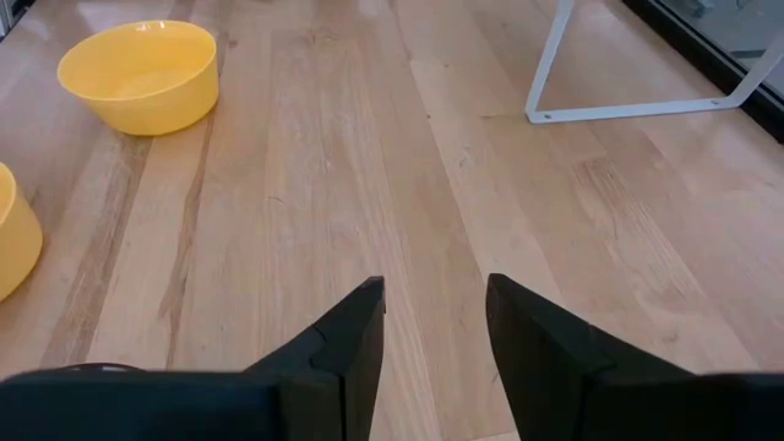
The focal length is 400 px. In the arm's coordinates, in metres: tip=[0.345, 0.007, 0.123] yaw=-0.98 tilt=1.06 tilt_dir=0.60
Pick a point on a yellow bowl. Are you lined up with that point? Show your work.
Yellow bowl: pixel (140, 71)
Going straight down, the gripper lands at: (418, 413)
Error right in the picture ~ -0.252 m
Error up in the picture ~ 0.290 m
Picture right, in the arm's axes = (cos(yaw), sin(yaw)) = (cos(-0.98), sin(-0.98)) = (0.557, -0.830)
Picture up, in the arm's axes = (-sin(yaw), cos(yaw)) = (0.830, 0.557)
Move = error right * picture right + error up * picture up = -0.252 * (0.557, -0.830) + 0.290 * (0.830, 0.557) = (0.100, 0.371) m
Target = tip + move = (0.345, 0.007) + (0.100, 0.371) = (0.445, 0.378) m
Distance to move = sqrt(0.100**2 + 0.371**2) = 0.384 m
Lined up (within 0.02 m)? 0.384 >= 0.02, so no
